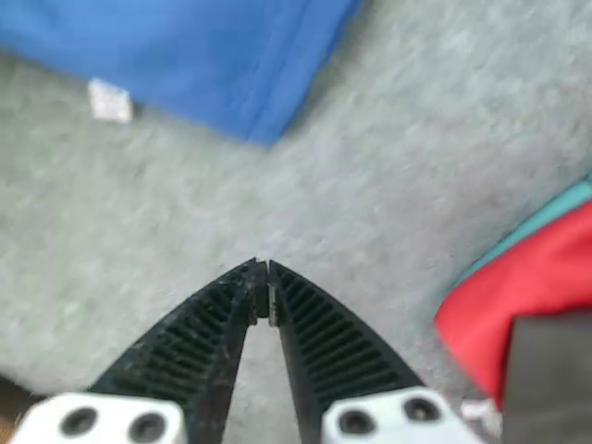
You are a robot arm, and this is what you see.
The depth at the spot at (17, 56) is 0.16m.
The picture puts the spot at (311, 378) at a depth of 0.09m.
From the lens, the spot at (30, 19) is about 0.15m away.
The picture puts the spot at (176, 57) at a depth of 0.15m.
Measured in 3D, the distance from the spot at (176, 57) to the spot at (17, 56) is 0.06m.
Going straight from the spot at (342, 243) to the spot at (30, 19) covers 0.15m.
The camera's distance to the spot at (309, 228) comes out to 0.19m.
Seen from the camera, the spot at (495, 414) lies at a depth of 0.20m.
